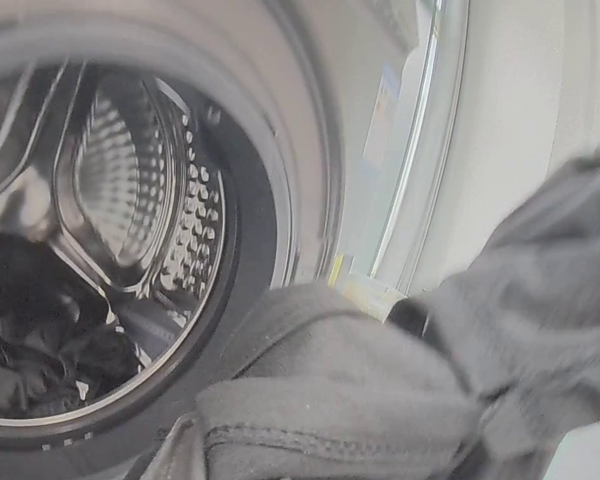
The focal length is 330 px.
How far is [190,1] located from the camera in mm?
142

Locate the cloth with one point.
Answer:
(413, 413)

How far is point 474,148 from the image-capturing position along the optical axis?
213.1 centimetres

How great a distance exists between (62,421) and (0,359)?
0.295 ft

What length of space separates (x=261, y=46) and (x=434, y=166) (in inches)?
83.29

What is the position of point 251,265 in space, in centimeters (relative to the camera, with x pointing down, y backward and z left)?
(2.3, -29.8, 4.3)

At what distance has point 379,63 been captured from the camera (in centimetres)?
31.3

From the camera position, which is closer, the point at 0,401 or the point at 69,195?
the point at 0,401

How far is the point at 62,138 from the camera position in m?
0.33

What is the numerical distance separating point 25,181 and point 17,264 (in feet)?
0.38

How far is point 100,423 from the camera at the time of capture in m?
0.24

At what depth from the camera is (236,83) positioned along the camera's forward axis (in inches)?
7.17

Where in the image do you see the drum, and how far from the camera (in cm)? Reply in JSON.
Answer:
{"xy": [44, 261], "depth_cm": 36.0}

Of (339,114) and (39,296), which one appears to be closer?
(339,114)

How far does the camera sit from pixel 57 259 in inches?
14.79

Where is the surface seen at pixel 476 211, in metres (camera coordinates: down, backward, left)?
(-0.186, -2.163, -1.180)

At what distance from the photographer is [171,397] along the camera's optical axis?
286 millimetres

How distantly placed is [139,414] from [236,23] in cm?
33.3
